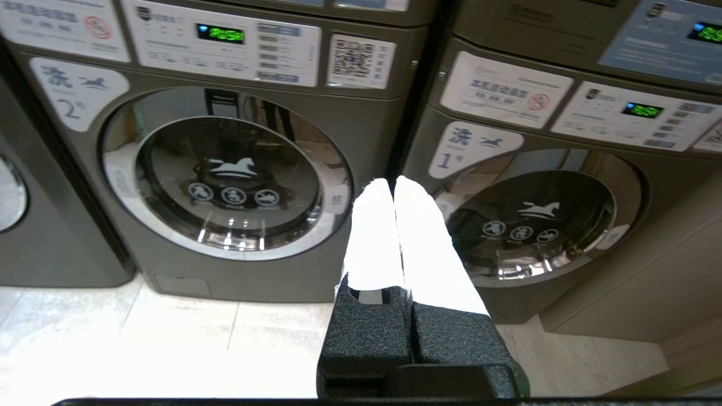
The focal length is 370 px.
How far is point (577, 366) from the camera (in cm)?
133.2
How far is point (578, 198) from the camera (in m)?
0.84
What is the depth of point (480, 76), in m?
0.61
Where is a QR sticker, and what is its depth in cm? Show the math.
Location: (362, 55)
Opposite edges: (329, 59), (391, 65)
Apparent size = sqrt((391 - 329)^2 + (65 - 59)^2) = 62 px
True size ≈ 10.1 cm
Distance from the camera = focal length * true size / apparent size = 370 * 10.1 / 62 = 60.3 cm
